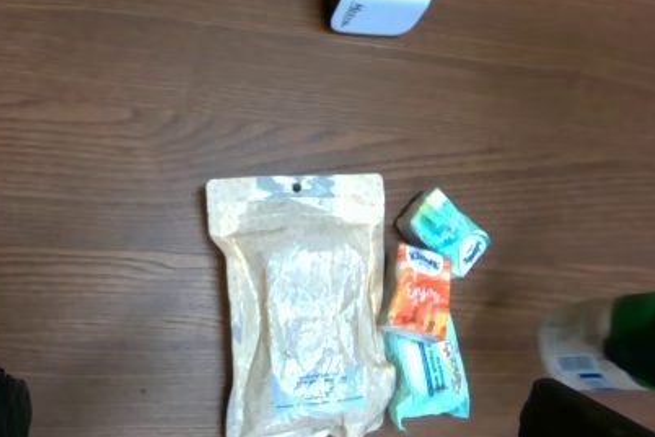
(1) With columns numbered from the left edge, is the column shift that would bring the barcode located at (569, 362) to the centre negative or positive?
Solution: negative
(2) Is the barcode most distant from the right or left edge of the photo?
Solution: left
